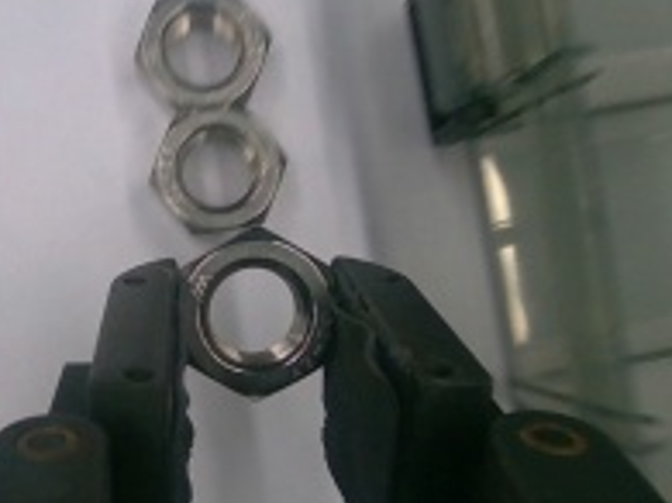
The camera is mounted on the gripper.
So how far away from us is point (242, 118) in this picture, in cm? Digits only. 12.9
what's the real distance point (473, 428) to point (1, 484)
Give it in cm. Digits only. 4.5
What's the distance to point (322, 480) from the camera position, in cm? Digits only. 14.2
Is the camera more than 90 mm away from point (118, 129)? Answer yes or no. Yes
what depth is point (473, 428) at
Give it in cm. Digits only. 7.6
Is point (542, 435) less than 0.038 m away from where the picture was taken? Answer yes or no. No
